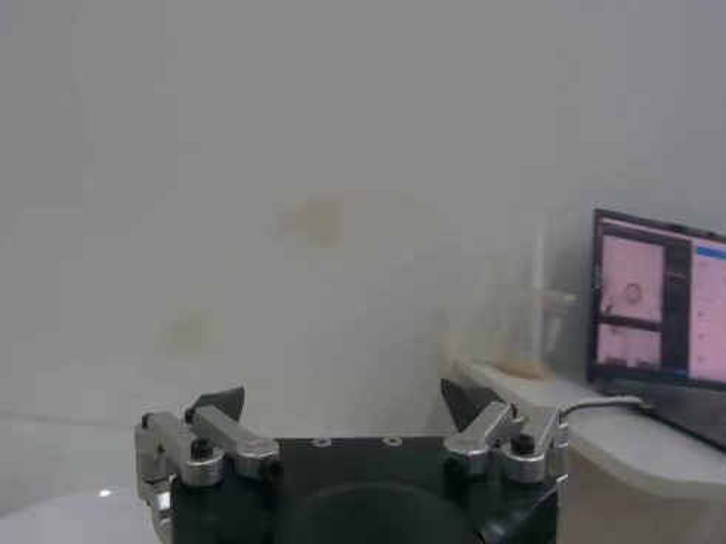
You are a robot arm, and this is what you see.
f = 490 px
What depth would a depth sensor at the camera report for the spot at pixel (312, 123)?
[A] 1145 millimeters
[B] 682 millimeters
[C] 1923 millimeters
B
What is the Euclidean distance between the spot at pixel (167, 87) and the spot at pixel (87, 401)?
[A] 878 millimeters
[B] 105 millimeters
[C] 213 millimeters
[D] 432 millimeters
D
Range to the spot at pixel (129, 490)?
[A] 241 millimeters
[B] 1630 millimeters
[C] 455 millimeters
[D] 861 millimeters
C
